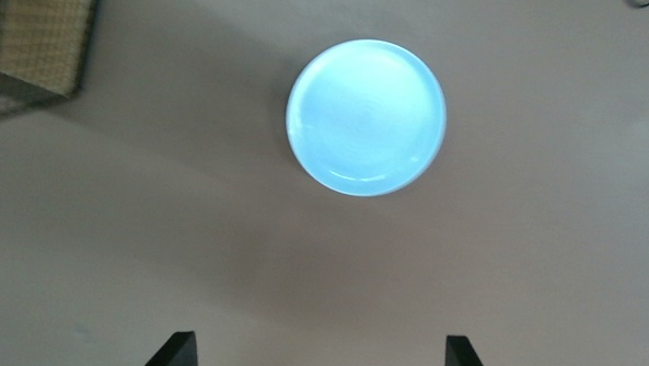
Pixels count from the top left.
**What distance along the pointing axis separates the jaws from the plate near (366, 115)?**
Approx. 36.0 centimeters.

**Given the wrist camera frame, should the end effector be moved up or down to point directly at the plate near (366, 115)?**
Up.

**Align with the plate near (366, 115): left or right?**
My answer: right.

